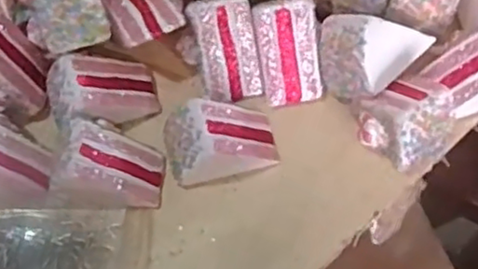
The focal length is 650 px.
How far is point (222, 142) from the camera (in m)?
0.50
